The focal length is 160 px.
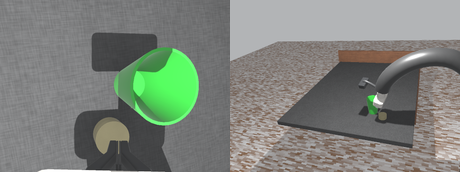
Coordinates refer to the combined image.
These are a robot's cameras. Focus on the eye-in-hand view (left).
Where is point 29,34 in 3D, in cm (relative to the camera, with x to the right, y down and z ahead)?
(-11.1, -6.8, 20.3)

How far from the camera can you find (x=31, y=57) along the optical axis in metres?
0.20

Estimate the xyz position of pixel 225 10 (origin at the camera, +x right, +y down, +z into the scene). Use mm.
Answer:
(206, -140, 290)

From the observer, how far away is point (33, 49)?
0.673 ft

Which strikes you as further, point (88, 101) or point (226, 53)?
point (226, 53)

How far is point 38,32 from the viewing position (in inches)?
8.13

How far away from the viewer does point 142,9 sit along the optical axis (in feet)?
0.80

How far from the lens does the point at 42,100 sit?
0.21 metres

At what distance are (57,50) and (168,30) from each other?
178 millimetres

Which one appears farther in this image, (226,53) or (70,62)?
(226,53)

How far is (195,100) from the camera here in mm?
159

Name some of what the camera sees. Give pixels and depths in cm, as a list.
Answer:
- cylinder [109,133]: 21.0 cm
- cup [159,86]: 21.2 cm

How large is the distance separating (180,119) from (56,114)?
0.516 feet

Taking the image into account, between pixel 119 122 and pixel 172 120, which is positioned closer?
pixel 172 120

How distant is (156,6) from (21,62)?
0.22 metres

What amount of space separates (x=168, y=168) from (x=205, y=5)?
11.54 inches

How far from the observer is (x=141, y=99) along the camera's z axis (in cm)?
23.0

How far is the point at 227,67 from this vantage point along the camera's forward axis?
295mm
